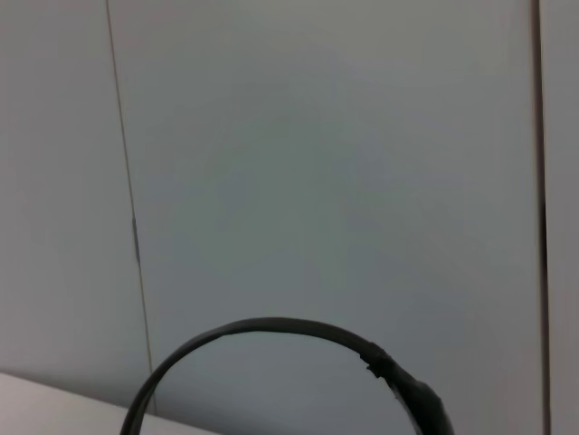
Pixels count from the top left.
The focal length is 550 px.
Q1. what is distance between the point at column 192, row 80 and the point at column 106, row 86
Use inches.
A1. 4.4

Q2. camera to the point at column 533, row 49 longer than camera to the point at column 192, row 80? Yes or no?
A2. No

Q3. Give me the range from the camera to the point at column 430, row 224. Use inches.
A3. 15.5

Q4. hey which is further back, the point at column 559, row 323 or the point at column 106, row 86
A4. point at column 106, row 86

Q5. Under 30 inches from the camera, the point at column 511, row 206? Yes or no?
A5. Yes

